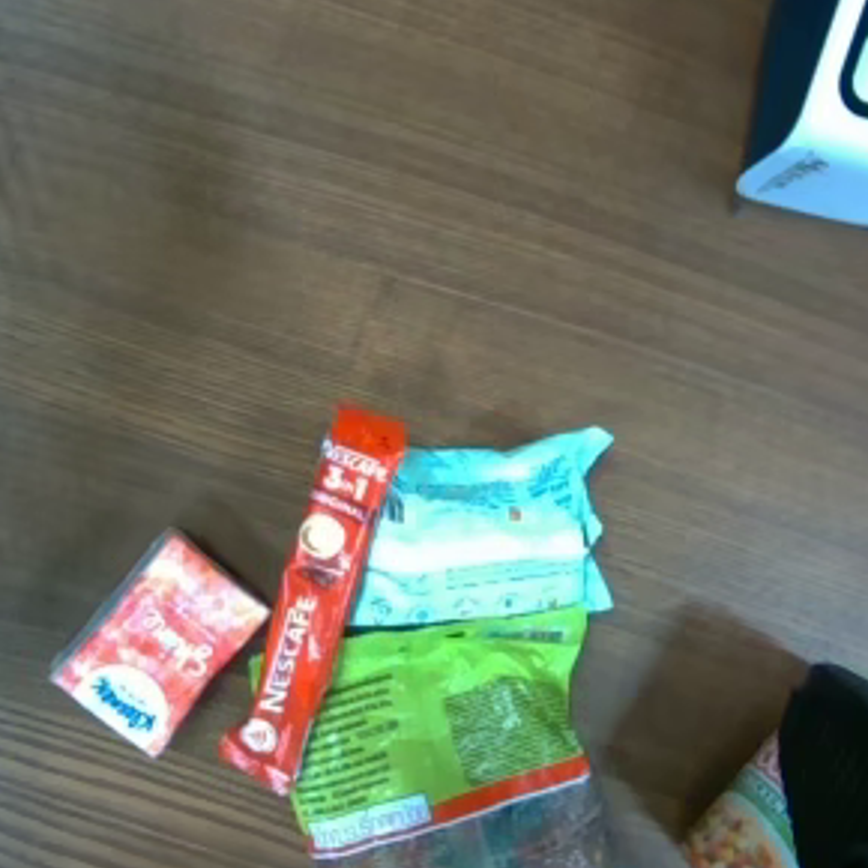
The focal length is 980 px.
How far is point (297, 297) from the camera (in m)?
0.420
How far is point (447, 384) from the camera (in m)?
0.428
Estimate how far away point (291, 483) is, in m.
0.416
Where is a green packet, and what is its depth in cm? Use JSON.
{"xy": [444, 734], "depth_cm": 40.3}
